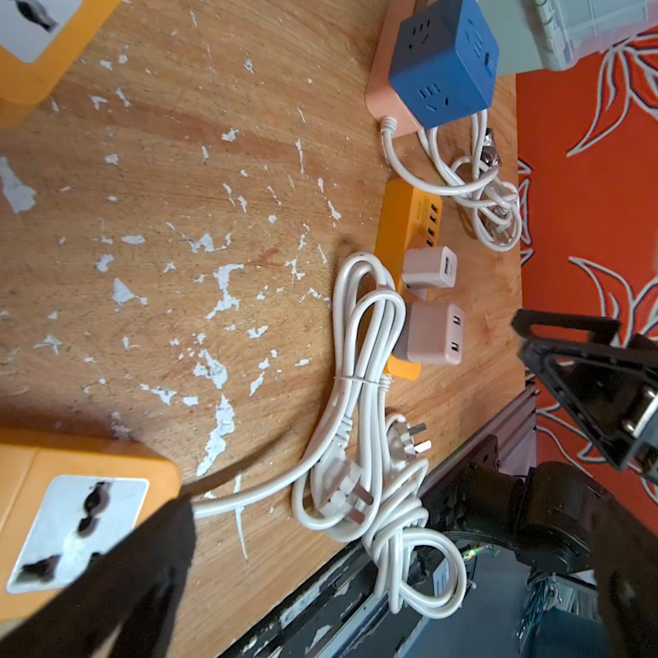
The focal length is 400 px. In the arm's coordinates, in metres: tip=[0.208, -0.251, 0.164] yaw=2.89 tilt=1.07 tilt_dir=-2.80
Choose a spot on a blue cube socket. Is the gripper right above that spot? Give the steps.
Blue cube socket: at (446, 57)
Going straight down, the gripper lands at: (112, 422)
Error right in the picture ~ 0.163 m
Error up in the picture ~ 0.206 m
Picture right, in the arm's axes = (cos(yaw), sin(yaw)) = (cos(2.89), sin(2.89)) = (-0.969, 0.249)
Picture up, in the arm's axes = (-sin(yaw), cos(yaw)) = (-0.249, -0.969)
Move = error right * picture right + error up * picture up = 0.163 * (-0.969, 0.249) + 0.206 * (-0.249, -0.969) = (-0.209, -0.159) m
Target = tip + move = (0.208, -0.251) + (-0.209, -0.159) = (-0.001, -0.410) m
Length of the move = sqrt((-0.209)**2 + (-0.159)**2) = 0.263 m
Lined up (within 0.02 m)? 0.263 >= 0.02, so no
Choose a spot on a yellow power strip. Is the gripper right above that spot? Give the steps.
Yellow power strip: at (410, 208)
Going straight down, the gripper lands at: (112, 422)
Error right in the picture ~ 0.203 m
Error up in the picture ~ 0.125 m
Picture right, in the arm's axes = (cos(yaw), sin(yaw)) = (cos(2.89), sin(2.89)) = (-0.969, 0.249)
Picture up, in the arm's axes = (-sin(yaw), cos(yaw)) = (-0.249, -0.969)
Move = error right * picture right + error up * picture up = 0.203 * (-0.969, 0.249) + 0.125 * (-0.249, -0.969) = (-0.228, -0.071) m
Target = tip + move = (0.208, -0.251) + (-0.228, -0.071) = (-0.020, -0.322) m
Length of the move = sqrt((-0.228)**2 + (-0.071)**2) = 0.239 m
Lined up (within 0.02 m)? 0.239 >= 0.02, so no
